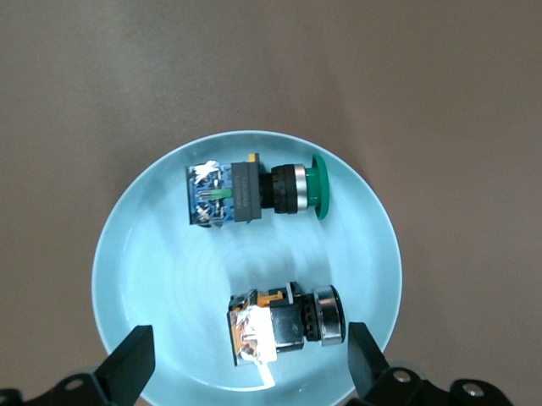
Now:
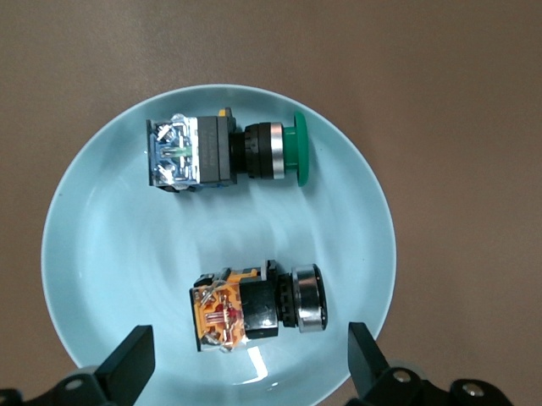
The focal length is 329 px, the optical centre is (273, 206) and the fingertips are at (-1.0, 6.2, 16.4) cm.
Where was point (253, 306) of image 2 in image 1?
[282, 325]
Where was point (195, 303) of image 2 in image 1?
[232, 325]
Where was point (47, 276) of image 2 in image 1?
[97, 300]
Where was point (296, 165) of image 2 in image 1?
[318, 202]
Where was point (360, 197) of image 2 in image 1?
[370, 225]
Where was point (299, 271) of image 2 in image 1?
[319, 292]
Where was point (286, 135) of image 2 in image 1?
[308, 176]
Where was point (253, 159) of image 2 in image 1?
[281, 199]
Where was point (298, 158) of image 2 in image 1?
[321, 197]
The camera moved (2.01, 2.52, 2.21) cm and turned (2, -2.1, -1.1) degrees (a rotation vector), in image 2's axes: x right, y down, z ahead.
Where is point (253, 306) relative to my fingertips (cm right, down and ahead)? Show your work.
Same point in image 1: (282, 325)
Lens distortion: small
With the camera's turn undone = (282, 325) rotated by (-2, 2.1, 1.1) degrees = (292, 339)
Parallax in x = 292 - 253 = 39 px
Pixels from centre = 292 - 273 = 19 px
Depth = (focal length * move right - pixels from centre * move ahead) / parallax = (329 * 2.01 - 19 * 2.21) / 39 = (661.29 - 41.99) / 39 = 619.3 / 39 = 15.9 cm
Right of the camera = (x - centre x) * depth / focal length = (253 - 273) * 15.9 / 329 = -1.0 cm
Down from the camera = (y - centre y) * depth / focal length = (306 - 206) * 15.9 / 329 = 4.8 cm
From the fingertips = (right, down, depth) - fingertips = (-1.0, 4.8, 15.9) - (-1.0, 6.2, 16.4) = (0.0, -1.4, -0.5) cm
Between the fingers? maybe
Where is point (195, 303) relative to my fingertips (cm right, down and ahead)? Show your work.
Same point in image 1: (232, 325)
Lens distortion: small
With the camera's turn undone = (232, 325) rotated by (-2, 2.1, 1.1) degrees = (241, 337)
Parallax in x = 241 - 195 = 46 px
Pixels from centre = 241 - 273 = -32 px
Depth = (focal length * move right - pixels from centre * move ahead) / parallax = (329 * 2.01 - (-32) * 2.21) / 46 = (661.29 - (-70.72)) / 46 = 732.01 / 46 = 15.9 cm
Right of the camera = (x - centre x) * depth / focal length = (195 - 273) * 15.9 / 329 = -3.8 cm
Down from the camera = (y - centre y) * depth / focal length = (303 - 206) * 15.9 / 329 = 4.7 cm
From the fingertips = (right, down, depth) - fingertips = (-3.8, 4.7, 15.9) - (-1.0, 6.2, 16.4) = (-2.8, -1.5, -0.5) cm
Between the fingers? maybe
